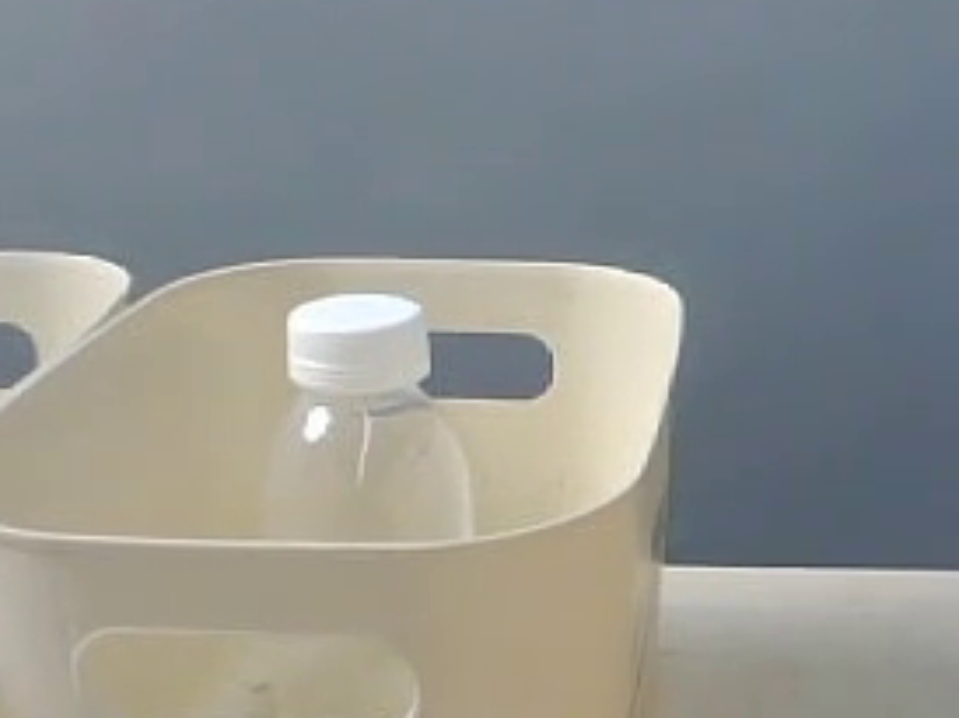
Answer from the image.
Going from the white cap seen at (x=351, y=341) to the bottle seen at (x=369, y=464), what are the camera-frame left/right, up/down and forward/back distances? Right by 0.1 inches, down by 1.4 inches, forward by 0.6 inches.
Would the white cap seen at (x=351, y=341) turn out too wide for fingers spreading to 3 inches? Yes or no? No.
